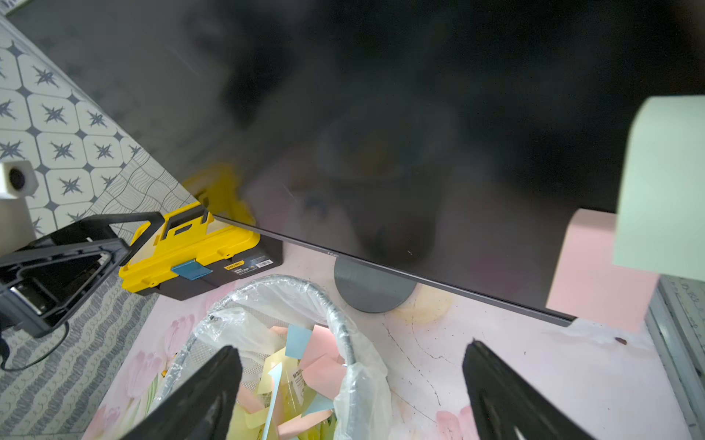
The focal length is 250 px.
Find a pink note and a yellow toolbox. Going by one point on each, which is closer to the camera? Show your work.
Pink note: at (324, 374), depth ≈ 34.1 cm
Yellow toolbox: at (199, 252), depth ≈ 55.4 cm
Compare the depths: 34.1 < 55.4
Closer to the camera: pink note
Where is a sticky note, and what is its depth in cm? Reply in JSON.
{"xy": [603, 292], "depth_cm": 16.9}
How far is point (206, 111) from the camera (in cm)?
25.4
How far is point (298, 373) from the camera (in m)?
0.34
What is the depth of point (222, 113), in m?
0.24
